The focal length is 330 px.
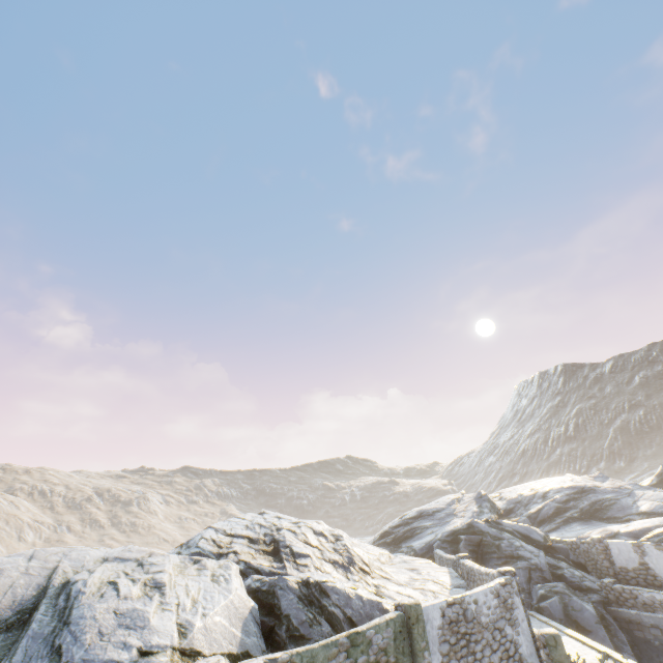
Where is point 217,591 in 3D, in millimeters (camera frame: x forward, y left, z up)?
(11047, 3815, -8648)

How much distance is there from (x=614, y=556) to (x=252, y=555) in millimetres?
20768

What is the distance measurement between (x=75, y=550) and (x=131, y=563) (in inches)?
94.2

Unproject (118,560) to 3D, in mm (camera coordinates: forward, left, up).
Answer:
(12391, 7957, -8577)

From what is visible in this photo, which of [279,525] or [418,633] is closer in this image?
[418,633]

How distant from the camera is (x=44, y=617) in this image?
8883 mm

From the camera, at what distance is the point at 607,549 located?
19.7 metres

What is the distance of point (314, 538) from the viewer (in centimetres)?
1984

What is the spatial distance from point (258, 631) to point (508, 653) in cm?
892

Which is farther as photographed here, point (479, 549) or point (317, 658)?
point (479, 549)

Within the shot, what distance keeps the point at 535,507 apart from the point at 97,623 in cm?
3423

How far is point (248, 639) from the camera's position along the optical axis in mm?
10516

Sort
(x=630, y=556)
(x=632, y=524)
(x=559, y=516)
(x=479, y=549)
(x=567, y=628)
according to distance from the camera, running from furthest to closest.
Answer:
(x=559, y=516)
(x=632, y=524)
(x=479, y=549)
(x=630, y=556)
(x=567, y=628)

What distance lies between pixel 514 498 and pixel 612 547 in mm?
14618

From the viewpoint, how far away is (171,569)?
38.3 ft

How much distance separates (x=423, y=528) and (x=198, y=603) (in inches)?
981

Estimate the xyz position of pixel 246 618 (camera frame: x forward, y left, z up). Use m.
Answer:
(10.96, 2.83, -9.51)

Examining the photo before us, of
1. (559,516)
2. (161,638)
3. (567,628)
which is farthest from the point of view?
(559,516)

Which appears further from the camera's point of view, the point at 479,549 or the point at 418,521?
the point at 418,521

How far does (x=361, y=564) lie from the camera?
18047 mm

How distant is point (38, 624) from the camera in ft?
28.3

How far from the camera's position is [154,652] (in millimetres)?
8102

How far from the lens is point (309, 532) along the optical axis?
20.2 meters
